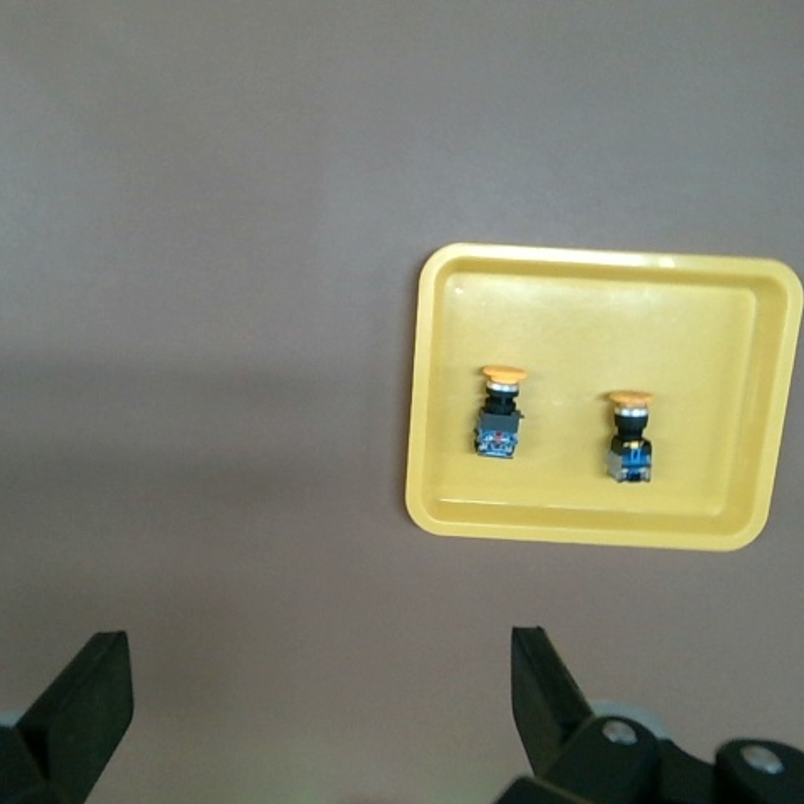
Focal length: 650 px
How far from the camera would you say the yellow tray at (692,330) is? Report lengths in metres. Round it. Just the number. 0.59
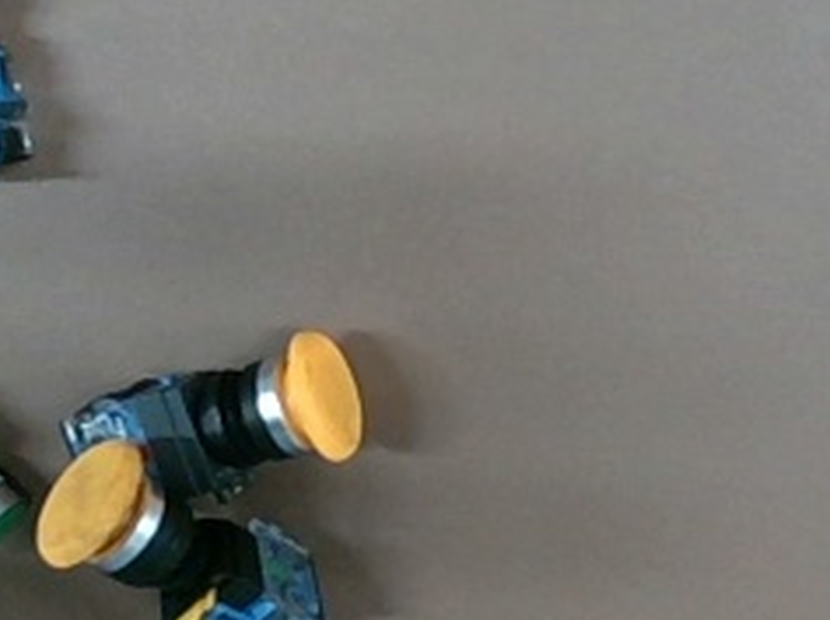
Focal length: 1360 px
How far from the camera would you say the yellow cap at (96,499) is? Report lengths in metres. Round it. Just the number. 0.36
